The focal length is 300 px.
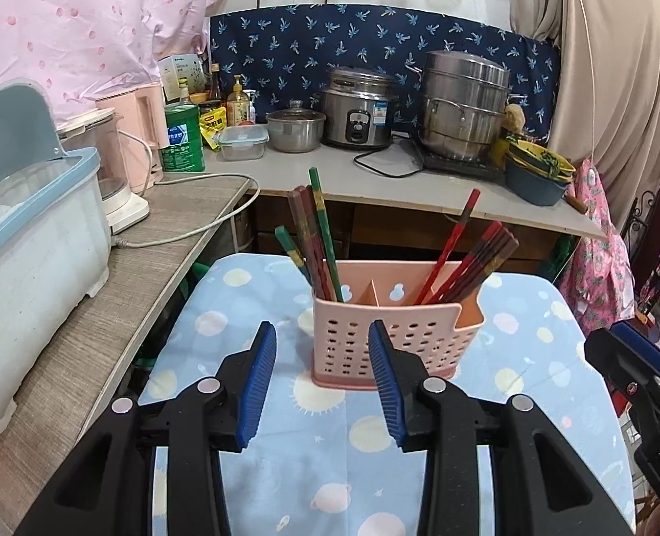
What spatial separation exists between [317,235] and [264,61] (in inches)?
43.92

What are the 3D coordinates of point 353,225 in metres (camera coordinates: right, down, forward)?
(0.065, -0.116, 0.819)

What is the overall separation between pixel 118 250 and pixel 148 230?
70 mm

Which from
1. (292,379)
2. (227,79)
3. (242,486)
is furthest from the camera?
(227,79)

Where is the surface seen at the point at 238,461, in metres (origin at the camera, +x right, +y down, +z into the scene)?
(-0.094, 0.207, 0.260)

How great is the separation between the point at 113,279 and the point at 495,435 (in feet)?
1.559

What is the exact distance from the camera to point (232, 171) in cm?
74.4

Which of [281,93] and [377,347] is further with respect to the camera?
[281,93]

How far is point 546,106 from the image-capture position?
0.824m

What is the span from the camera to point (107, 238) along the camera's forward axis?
0.332 metres

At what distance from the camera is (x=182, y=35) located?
736 millimetres

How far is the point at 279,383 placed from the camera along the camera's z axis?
13.52 inches

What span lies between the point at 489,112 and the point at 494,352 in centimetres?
66.4

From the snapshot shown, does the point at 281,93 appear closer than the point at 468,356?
No

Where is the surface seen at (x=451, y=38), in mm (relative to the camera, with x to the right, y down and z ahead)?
(468, -847, 814)

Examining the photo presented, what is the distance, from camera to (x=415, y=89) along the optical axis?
98.3 cm

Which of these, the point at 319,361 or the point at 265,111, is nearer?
the point at 319,361

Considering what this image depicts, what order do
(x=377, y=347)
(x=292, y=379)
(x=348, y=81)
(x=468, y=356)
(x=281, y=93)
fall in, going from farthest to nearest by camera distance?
1. (x=281, y=93)
2. (x=348, y=81)
3. (x=468, y=356)
4. (x=292, y=379)
5. (x=377, y=347)

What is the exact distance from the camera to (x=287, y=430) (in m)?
0.296

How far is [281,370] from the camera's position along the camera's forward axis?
1.170ft

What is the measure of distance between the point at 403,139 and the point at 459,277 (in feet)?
3.250

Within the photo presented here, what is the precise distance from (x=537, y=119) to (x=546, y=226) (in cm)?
55.8

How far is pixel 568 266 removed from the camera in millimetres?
811
